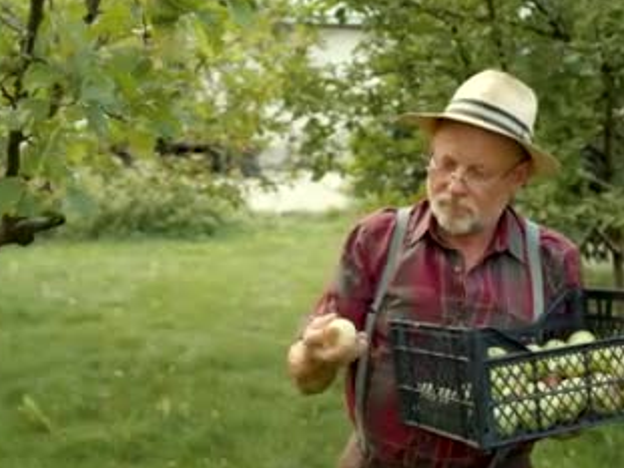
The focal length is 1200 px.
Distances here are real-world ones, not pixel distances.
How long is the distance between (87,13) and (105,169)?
326cm

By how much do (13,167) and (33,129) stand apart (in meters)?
0.15

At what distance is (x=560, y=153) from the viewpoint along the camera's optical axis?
17.1 ft

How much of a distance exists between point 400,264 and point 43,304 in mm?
7220

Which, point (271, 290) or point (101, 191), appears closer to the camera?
point (271, 290)

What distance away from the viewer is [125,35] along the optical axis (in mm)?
2498

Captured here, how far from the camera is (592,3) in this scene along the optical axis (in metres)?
5.25

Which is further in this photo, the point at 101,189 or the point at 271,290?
the point at 101,189

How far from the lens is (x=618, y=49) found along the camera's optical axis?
5161 millimetres

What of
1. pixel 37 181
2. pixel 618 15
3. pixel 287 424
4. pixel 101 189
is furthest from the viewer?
pixel 101 189

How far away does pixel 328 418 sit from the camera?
637cm

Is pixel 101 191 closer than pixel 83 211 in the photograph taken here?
No

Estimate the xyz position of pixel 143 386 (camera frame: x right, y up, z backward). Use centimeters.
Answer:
(-98, -89, -693)

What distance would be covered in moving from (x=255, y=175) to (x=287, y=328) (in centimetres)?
121

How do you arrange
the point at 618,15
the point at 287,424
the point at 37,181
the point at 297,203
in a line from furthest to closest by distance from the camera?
the point at 297,203
the point at 287,424
the point at 618,15
the point at 37,181

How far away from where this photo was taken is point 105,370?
7292 mm

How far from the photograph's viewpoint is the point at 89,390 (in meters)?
6.75

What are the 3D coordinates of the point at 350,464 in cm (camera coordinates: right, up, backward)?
(9, -56, -292)

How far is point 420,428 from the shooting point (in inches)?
104

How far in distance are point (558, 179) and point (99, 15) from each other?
3.32 metres

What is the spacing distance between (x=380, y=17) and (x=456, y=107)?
314 cm

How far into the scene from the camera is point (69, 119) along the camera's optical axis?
2.12 m

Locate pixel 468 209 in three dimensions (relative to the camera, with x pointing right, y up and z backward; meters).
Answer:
(0.35, 0.05, -2.70)
